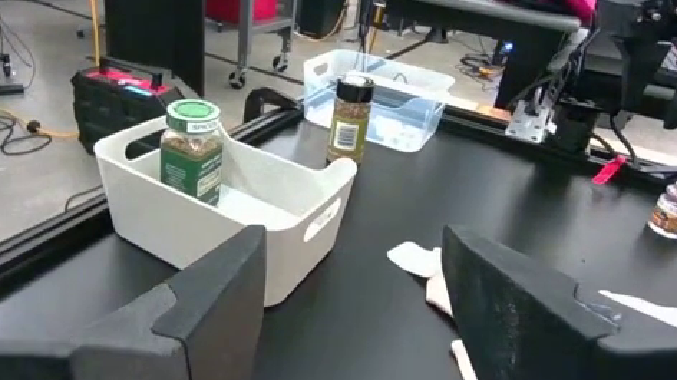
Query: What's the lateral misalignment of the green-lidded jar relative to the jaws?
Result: 4 inches to the left
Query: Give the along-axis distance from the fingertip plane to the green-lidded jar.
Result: 11 inches
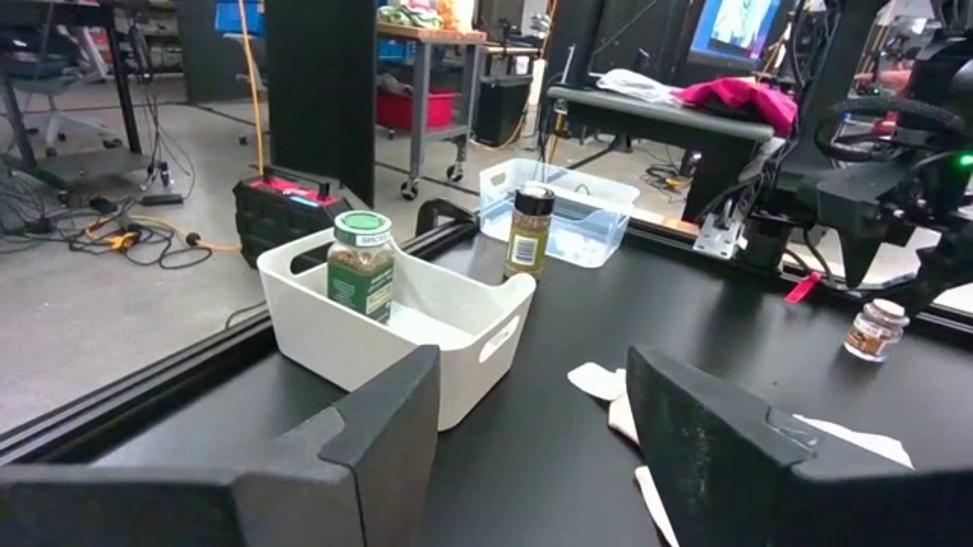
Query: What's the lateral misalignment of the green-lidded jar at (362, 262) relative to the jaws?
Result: 4 inches to the left
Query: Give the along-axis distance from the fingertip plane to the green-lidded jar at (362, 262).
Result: 11 inches
